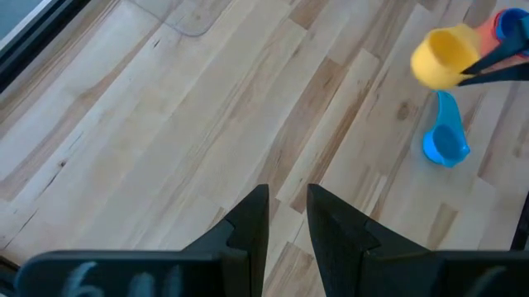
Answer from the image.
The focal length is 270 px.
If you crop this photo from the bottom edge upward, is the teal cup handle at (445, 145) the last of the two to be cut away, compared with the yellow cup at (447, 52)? No.
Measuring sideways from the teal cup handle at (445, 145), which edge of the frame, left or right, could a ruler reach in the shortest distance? Right.
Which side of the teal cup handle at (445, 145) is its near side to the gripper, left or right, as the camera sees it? Left.
